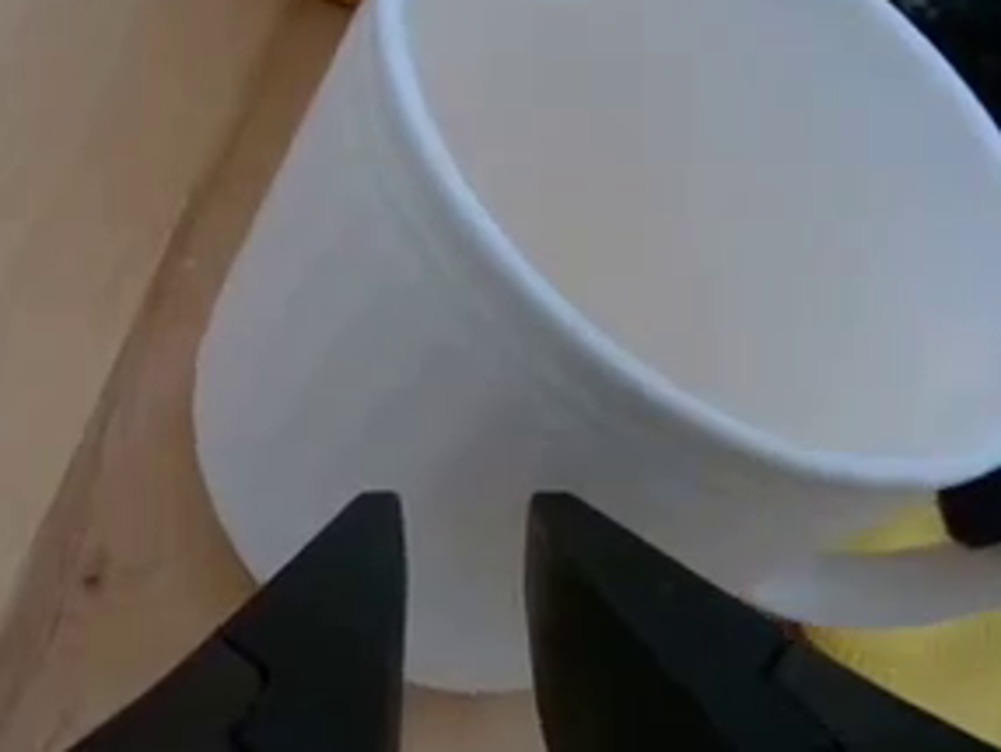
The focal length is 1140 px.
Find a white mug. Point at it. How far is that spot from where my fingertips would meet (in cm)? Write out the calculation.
Where the fingertips would meet: at (477, 555), depth ≈ 11.0 cm
White mug: at (649, 274), depth ≈ 17.3 cm
Forward = object depth - fingertip depth = 17.3 - 11.0 = 6.3 cm
Right of the fingertips ≈ 3.2 cm
Down from the fingertips ≈ -3.2 cm
Distance = √(forward² + right² + down²) = √(6.3² + 3.2² + (-3.2)²) = 7.8 cm
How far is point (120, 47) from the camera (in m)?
0.219
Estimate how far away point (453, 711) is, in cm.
17.2
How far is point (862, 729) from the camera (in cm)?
6.2
